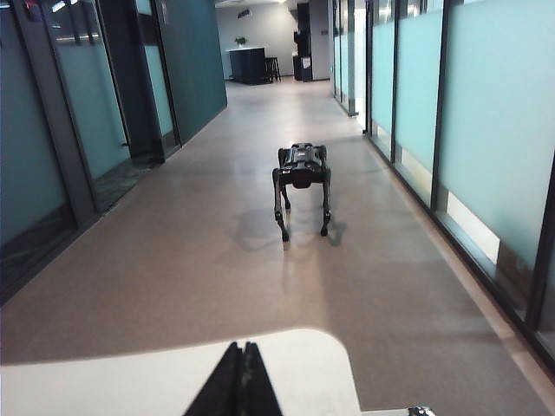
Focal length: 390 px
* **farther of pixel (x=109, y=146) and the robot dog at (x=303, y=178):** pixel (x=109, y=146)
* **farther of the tan corridor floor at (x=174, y=251) and pixel (x=71, y=53):** pixel (x=71, y=53)
* **farther of pixel (x=447, y=386) and pixel (x=349, y=189):** pixel (x=349, y=189)
* **farther of pixel (x=461, y=348) and pixel (x=40, y=319):** pixel (x=40, y=319)
